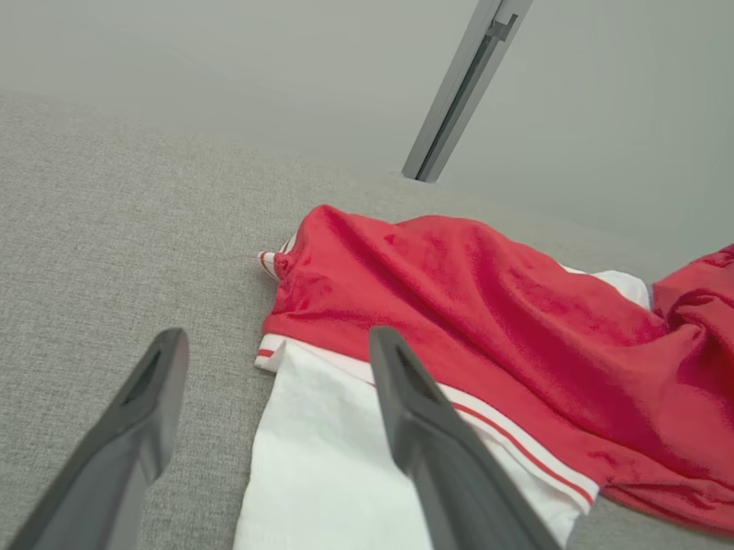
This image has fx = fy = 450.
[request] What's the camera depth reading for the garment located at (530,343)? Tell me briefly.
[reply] Around 243 millimeters.
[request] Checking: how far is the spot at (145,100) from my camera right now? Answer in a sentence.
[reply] The spot at (145,100) sits about 673 millimeters away.
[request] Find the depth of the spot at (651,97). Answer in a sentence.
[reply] Its depth is about 771 millimeters.
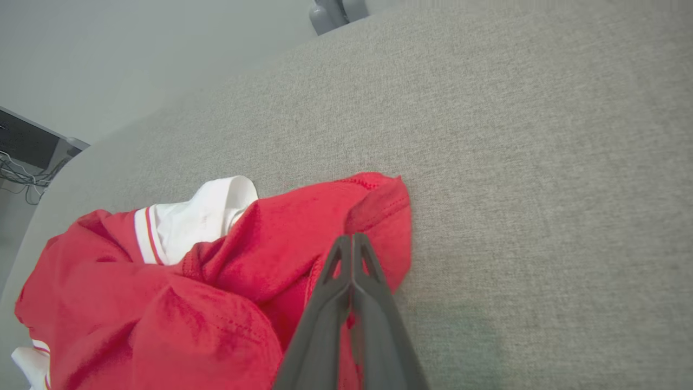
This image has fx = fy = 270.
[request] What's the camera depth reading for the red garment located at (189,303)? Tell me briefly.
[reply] Around 127 millimeters.
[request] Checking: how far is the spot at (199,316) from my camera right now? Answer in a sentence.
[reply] The spot at (199,316) sits about 125 millimeters away.
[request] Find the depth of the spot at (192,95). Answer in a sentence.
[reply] Its depth is about 336 millimeters.
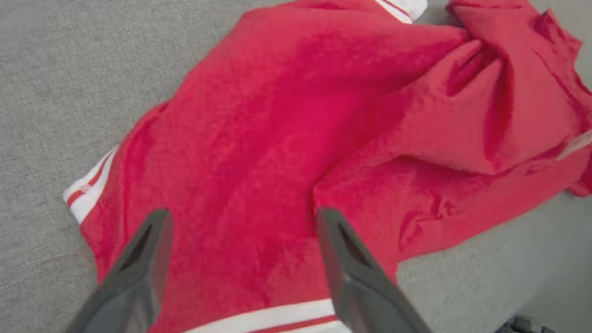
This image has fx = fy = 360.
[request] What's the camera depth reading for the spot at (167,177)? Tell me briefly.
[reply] Around 170 millimeters.
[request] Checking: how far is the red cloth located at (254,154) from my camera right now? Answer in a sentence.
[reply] The red cloth located at (254,154) sits about 195 millimeters away.
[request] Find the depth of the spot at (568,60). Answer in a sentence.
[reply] Its depth is about 311 millimeters.
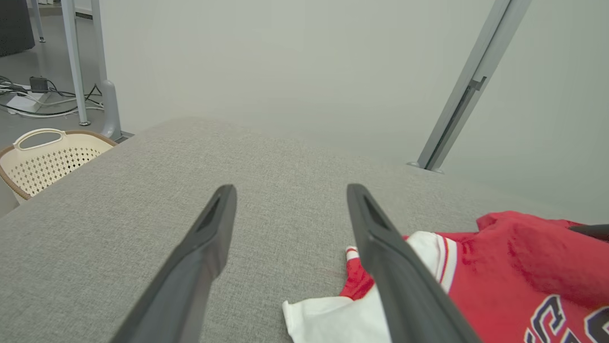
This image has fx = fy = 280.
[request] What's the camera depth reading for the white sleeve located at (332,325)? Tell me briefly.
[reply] Around 175 millimeters.
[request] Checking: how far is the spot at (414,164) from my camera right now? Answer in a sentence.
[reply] The spot at (414,164) sits about 803 millimeters away.
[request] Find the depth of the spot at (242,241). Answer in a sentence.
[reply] Its depth is about 245 millimeters.
